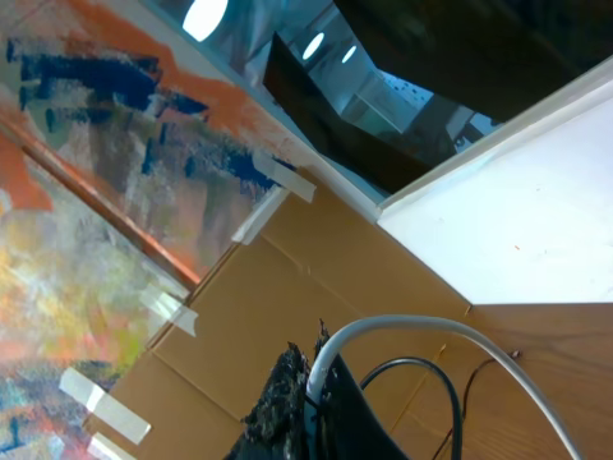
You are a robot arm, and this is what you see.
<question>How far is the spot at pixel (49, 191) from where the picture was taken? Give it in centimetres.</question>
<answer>From the lens, the spot at pixel (49, 191) is about 96.9 centimetres away.</answer>
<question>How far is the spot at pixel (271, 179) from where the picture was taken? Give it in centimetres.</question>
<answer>From the lens, the spot at pixel (271, 179) is about 109.4 centimetres away.</answer>
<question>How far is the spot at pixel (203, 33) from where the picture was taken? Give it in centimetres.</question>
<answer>From the lens, the spot at pixel (203, 33) is about 112.5 centimetres away.</answer>
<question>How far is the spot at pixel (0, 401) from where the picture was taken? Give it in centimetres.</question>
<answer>From the lens, the spot at pixel (0, 401) is about 87.0 centimetres away.</answer>
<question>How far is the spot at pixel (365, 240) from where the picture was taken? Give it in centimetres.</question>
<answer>From the lens, the spot at pixel (365, 240) is about 111.8 centimetres away.</answer>
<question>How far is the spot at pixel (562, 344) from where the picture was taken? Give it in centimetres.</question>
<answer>From the lens, the spot at pixel (562, 344) is about 77.0 centimetres away.</answer>
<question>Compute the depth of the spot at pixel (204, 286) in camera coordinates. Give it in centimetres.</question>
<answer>The depth at the spot at pixel (204, 286) is 100.5 centimetres.</answer>
